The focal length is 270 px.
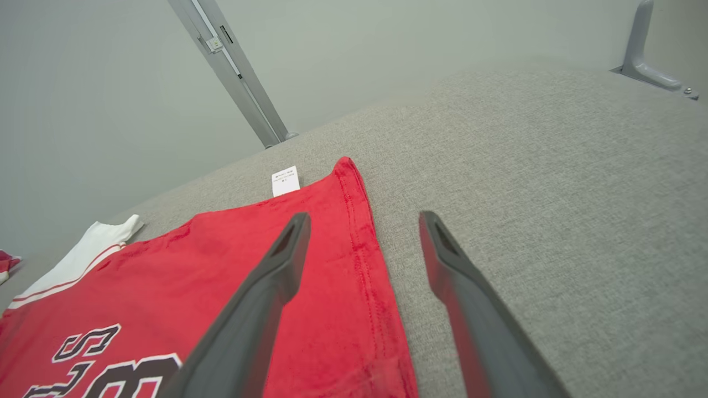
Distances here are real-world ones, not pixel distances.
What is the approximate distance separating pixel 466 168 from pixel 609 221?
0.094 meters

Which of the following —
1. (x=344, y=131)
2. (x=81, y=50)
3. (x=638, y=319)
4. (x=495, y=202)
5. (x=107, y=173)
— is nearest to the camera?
(x=638, y=319)

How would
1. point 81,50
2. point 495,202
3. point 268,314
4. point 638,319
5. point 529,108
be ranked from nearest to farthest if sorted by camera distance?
point 268,314 < point 638,319 < point 495,202 < point 529,108 < point 81,50

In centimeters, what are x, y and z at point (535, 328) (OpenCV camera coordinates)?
(9.0, 6.4, 13.1)

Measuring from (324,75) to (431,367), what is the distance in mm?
585

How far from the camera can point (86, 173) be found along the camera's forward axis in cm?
59.8

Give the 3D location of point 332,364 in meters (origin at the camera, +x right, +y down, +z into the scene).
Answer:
(-0.011, 0.089, 0.144)

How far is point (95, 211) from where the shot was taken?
0.660m

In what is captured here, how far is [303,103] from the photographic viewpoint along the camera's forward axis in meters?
0.625

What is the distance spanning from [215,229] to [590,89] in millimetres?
372

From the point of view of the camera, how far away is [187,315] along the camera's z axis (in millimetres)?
195

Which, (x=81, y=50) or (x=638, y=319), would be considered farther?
(x=81, y=50)

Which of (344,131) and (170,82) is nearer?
(344,131)

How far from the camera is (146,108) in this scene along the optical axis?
1.805 feet

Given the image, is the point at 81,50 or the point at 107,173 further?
the point at 107,173

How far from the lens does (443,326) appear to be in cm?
14.4

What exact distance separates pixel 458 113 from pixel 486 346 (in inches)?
10.36

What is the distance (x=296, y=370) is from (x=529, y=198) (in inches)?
7.09

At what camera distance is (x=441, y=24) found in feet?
1.846

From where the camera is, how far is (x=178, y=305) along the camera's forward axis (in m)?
0.204

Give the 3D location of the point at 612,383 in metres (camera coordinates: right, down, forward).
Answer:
(0.111, 0.079, 0.110)

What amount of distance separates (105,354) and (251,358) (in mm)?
223

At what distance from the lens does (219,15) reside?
1.615 ft
